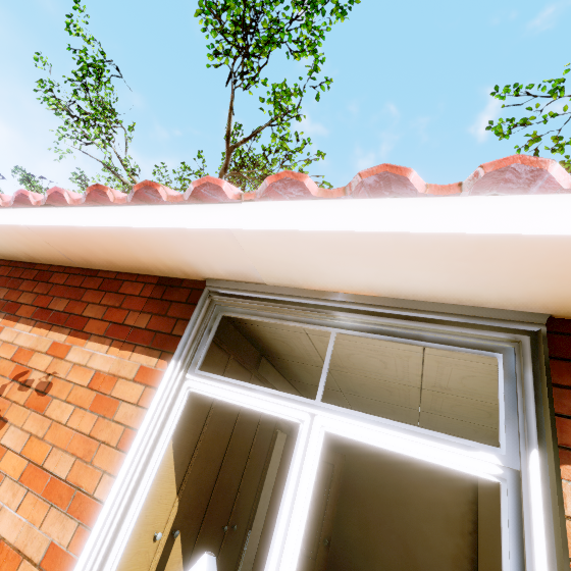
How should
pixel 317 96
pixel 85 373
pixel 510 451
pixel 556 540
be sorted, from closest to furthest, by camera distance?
pixel 556 540
pixel 510 451
pixel 85 373
pixel 317 96

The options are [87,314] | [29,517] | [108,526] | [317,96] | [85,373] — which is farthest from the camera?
[317,96]

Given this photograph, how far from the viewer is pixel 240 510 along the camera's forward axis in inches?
129

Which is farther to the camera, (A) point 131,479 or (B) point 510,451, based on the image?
(A) point 131,479

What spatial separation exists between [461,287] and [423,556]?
5189 mm

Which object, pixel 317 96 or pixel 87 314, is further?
pixel 317 96

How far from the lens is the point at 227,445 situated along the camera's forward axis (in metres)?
2.93

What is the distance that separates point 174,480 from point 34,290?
2.29 metres

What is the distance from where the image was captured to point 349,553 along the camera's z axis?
5168 millimetres

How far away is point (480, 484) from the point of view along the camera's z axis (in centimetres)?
511

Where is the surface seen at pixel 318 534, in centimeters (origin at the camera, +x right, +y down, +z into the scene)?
(45, 346, 471)

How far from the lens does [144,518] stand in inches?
81.8

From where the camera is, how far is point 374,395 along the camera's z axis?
4.32 meters

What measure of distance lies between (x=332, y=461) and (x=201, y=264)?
4214 mm

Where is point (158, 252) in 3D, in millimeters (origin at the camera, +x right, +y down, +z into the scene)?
(-903, -239, 2261)

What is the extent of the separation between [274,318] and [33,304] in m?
2.45

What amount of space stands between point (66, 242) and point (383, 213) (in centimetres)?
250

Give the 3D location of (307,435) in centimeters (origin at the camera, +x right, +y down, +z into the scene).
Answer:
(11, 77, 172)

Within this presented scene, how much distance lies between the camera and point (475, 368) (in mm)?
2672

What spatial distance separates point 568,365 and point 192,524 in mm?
2679

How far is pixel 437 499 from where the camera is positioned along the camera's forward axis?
5.20 m

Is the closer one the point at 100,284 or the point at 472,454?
the point at 472,454

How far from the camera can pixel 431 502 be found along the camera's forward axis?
5.20 metres
